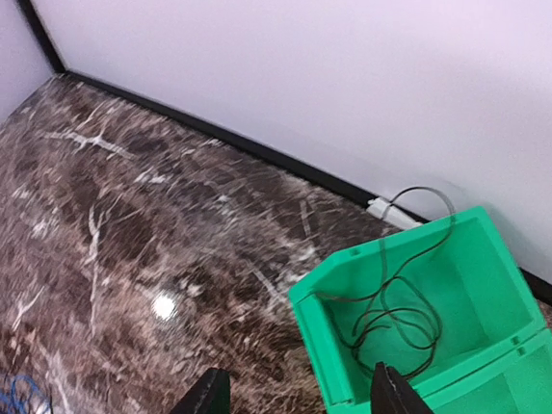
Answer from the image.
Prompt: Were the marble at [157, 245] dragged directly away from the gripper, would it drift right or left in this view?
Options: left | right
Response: left

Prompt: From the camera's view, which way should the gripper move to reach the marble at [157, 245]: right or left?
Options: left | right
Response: left

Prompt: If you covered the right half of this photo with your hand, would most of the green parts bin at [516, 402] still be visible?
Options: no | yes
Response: no

